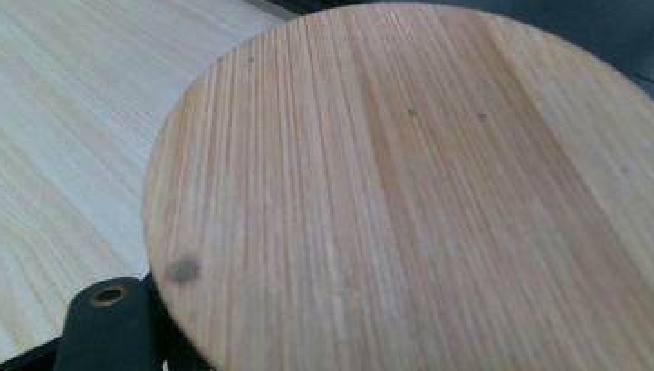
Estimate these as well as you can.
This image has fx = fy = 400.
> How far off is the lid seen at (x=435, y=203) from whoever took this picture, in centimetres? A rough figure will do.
The depth is 7 cm.
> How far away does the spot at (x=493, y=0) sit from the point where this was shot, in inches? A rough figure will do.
Close to 9 in.
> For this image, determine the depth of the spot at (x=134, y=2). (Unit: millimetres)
The depth is 253 mm.
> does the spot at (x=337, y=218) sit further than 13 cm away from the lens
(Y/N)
N
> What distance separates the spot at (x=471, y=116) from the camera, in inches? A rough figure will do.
Depth: 3 in.
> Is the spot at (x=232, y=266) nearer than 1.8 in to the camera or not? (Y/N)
N
